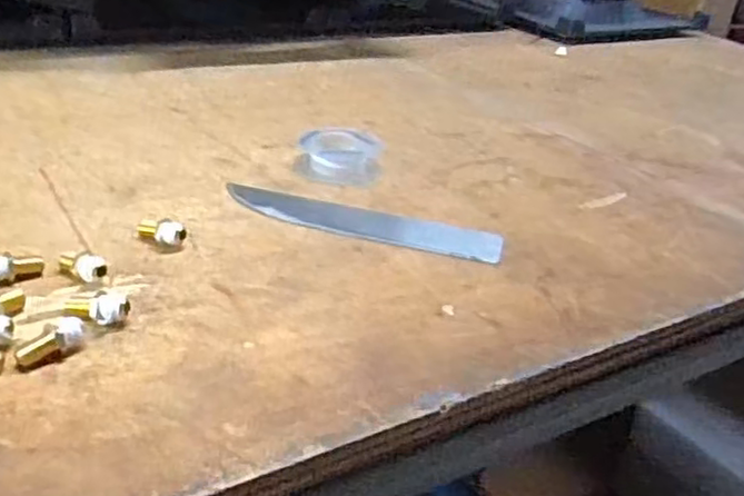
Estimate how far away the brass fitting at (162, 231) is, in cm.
41.5
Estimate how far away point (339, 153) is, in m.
0.528
